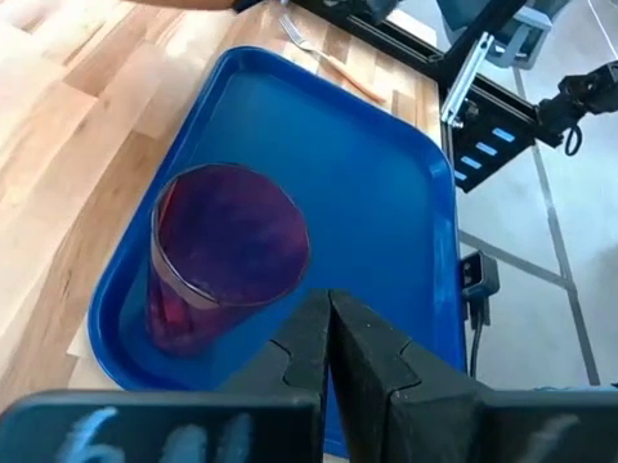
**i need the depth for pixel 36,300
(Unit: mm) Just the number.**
312

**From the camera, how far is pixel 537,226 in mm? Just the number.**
2518

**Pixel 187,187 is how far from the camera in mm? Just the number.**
242

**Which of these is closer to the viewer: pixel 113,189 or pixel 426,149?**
pixel 113,189

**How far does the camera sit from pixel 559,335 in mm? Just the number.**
2103

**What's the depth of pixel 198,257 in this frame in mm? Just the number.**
293

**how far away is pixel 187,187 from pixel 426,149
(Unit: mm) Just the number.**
466

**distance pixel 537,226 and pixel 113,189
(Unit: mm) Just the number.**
2629

